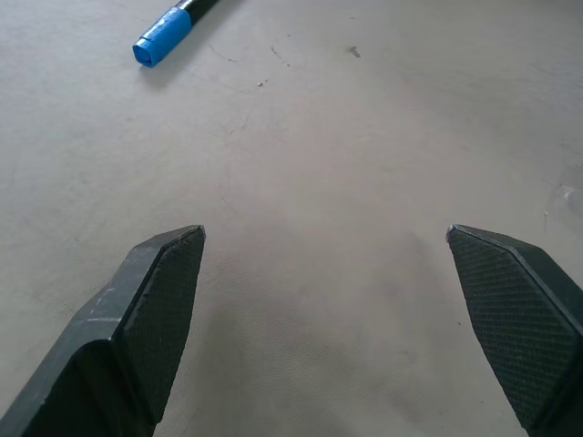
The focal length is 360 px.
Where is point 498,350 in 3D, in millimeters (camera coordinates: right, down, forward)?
(44, 28, 76)

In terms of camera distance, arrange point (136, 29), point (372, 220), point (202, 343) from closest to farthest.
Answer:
point (202, 343), point (372, 220), point (136, 29)

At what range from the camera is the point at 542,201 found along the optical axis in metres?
0.140

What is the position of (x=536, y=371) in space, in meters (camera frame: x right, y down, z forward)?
(0.044, 0.027, 0.064)

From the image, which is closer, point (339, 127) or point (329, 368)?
point (329, 368)

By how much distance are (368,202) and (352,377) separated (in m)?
0.060

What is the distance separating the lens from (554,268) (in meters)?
0.068

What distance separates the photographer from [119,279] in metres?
0.066

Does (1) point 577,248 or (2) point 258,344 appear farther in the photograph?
(1) point 577,248

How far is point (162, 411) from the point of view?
0.226 feet

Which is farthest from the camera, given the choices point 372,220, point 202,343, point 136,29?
point 136,29

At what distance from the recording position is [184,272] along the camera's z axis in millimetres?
83

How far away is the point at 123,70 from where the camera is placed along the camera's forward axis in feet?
0.492

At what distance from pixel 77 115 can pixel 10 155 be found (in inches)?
1.06

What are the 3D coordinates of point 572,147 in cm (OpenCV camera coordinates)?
(12.3, -3.3, 15.6)

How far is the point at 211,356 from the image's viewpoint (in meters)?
0.100

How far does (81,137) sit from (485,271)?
138mm

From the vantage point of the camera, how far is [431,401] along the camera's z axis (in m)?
0.101

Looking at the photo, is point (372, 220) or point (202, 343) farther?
point (372, 220)

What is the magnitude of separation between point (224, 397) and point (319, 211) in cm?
6.6

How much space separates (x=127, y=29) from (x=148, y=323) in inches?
5.98

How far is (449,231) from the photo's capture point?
0.330ft

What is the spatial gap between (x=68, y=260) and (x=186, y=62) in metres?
0.097
